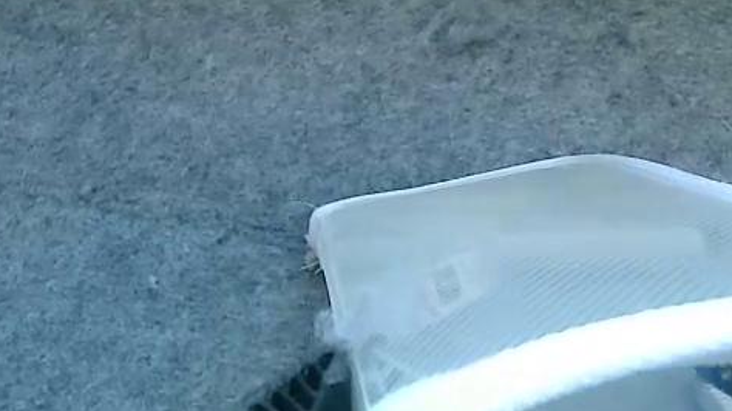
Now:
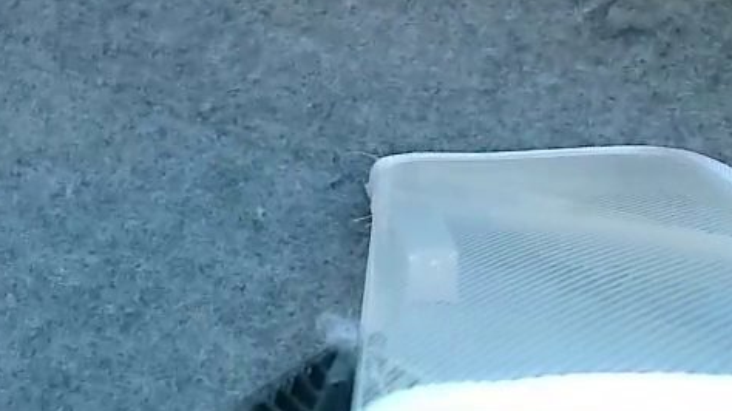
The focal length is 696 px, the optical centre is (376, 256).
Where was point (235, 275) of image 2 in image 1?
[139, 347]
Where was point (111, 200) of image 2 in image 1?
[7, 297]
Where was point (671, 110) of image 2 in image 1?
[523, 111]
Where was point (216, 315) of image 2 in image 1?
[127, 390]
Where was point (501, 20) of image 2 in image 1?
[353, 56]
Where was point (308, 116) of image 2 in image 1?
[186, 180]
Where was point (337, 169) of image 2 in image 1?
[221, 225]
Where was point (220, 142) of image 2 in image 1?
[105, 221]
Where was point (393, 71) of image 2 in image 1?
[260, 122]
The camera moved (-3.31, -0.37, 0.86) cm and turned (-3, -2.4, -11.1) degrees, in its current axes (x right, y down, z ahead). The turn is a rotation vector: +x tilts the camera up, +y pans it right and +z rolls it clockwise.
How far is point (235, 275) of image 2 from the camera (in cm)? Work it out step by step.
Match in image 1: (139, 347)
Lens distortion: small
Corrected for the turn = (139, 347) rotated by (3, 2.4, 11.1) degrees = (162, 266)
Parallax in x = 162 − 235 = -73 px
Pixels from centre = 162 − 376 = -214 px
Depth = (focal length × move right − pixels from centre × move ahead) ÷ parallax = (696 × (-3.31) − (-214) × 0.86) ÷ (-73) = (-2303.76 − (-184.04)) ÷ (-73) = -2119.72 ÷ (-73) = 29.0 cm
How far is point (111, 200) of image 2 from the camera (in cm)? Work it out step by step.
Match in image 1: (7, 297)
Lens distortion: small
Corrected for the turn = (7, 297) rotated by (3, 2.4, 11.1) degrees = (46, 193)
Parallax in x = 46 − 111 = -65 px
Pixels from centre = 46 − 376 = -330 px
Depth = (focal length × move right − pixels from centre × move ahead) ÷ parallax = (696 × (-3.31) − (-330) × 0.86) ÷ (-65) = (-2303.76 − (-283.8)) ÷ (-65) = -2019.96 ÷ (-65) = 31.1 cm
